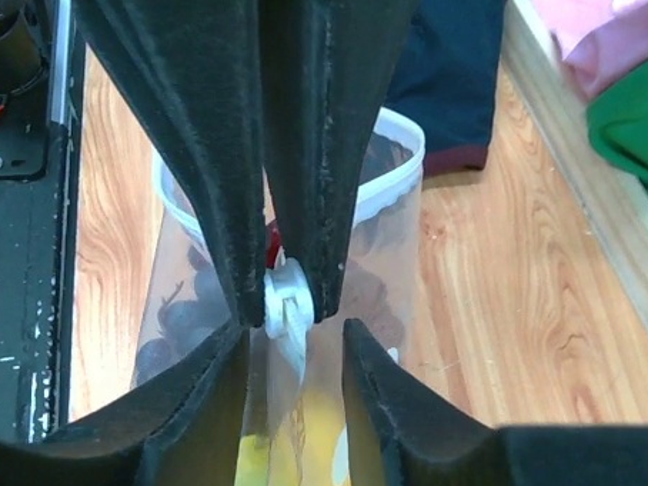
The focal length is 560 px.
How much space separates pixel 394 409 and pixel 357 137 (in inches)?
1.75

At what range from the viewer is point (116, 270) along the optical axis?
1.319ft

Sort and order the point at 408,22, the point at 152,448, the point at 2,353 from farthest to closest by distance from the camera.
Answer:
1. the point at 2,353
2. the point at 408,22
3. the point at 152,448

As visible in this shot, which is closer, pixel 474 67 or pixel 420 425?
pixel 420 425

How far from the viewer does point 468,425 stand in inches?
3.11

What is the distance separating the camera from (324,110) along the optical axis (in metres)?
0.088

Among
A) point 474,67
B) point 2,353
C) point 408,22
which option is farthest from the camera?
point 474,67

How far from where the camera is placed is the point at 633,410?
0.406 meters

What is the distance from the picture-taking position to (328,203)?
0.330ft

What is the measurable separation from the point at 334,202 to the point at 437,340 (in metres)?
0.330

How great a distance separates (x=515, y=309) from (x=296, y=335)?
0.348 meters

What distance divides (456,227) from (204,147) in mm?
389

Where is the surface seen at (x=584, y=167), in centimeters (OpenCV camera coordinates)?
(21.5, -6.2, 46.1)

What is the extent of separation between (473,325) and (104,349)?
0.876 feet

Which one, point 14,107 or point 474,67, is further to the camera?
point 474,67

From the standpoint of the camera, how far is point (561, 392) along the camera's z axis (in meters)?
0.405

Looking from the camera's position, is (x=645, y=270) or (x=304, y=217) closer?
(x=304, y=217)

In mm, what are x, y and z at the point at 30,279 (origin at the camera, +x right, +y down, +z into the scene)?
(-209, 26, 390)

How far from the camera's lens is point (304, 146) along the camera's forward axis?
92 millimetres

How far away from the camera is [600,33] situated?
39.1 centimetres

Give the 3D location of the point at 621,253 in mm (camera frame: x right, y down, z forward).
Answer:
(238, 9, 443)

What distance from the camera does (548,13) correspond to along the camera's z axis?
54.9cm

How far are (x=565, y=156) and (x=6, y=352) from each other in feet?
1.514
